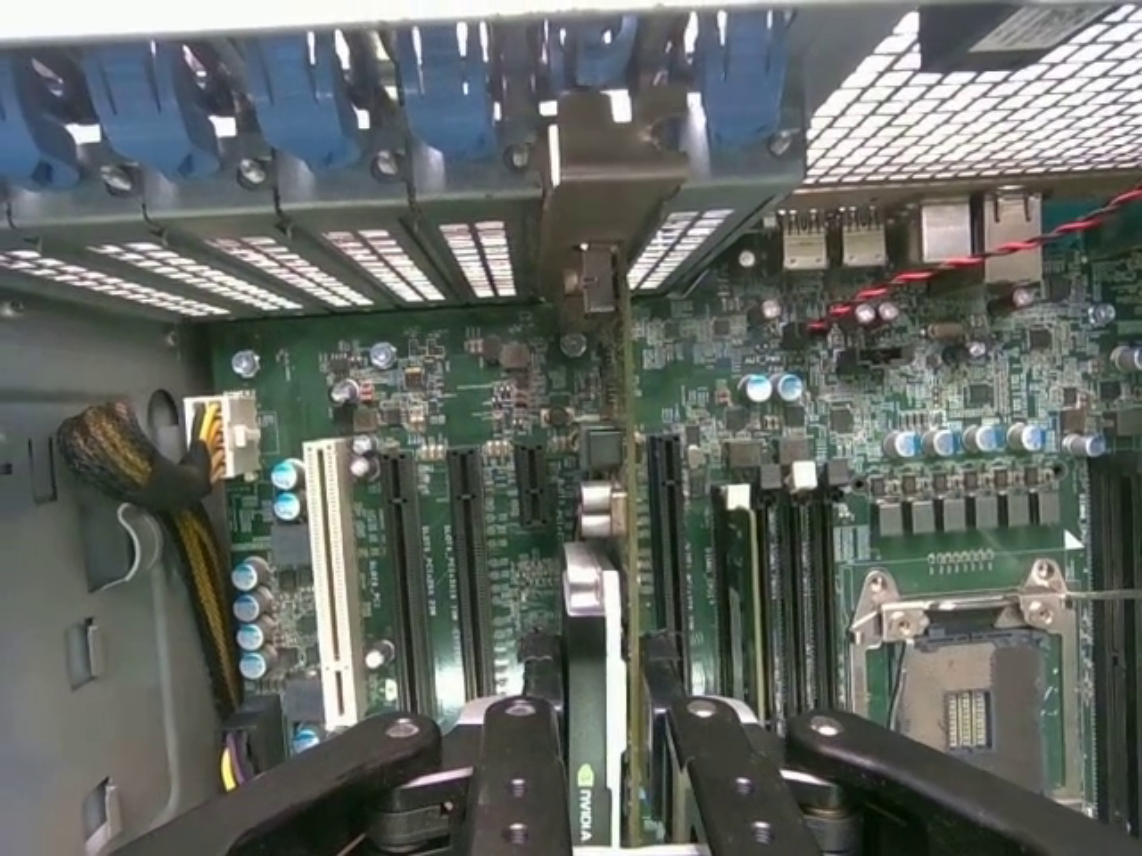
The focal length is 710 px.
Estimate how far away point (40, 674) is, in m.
0.145
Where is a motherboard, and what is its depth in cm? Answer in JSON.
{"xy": [859, 526], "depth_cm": 22.5}
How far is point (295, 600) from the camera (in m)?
0.217
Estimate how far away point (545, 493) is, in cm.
21.8
